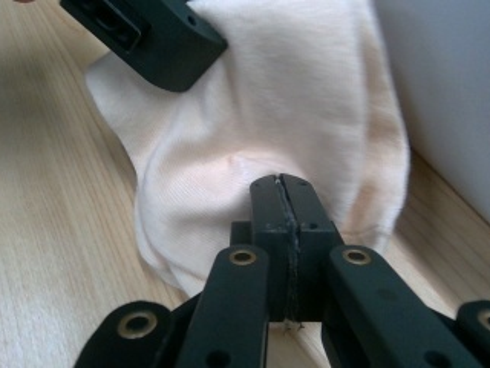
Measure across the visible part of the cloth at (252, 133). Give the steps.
Actual size: about 8.1 cm
Endpoints: (133, 162), (393, 99)
Size in the image = sqrt((393 - 133)^2 + (162 - 99)^2) = 268 px
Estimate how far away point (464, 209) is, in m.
0.12
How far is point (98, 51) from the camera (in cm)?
17.9
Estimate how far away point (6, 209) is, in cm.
13.2
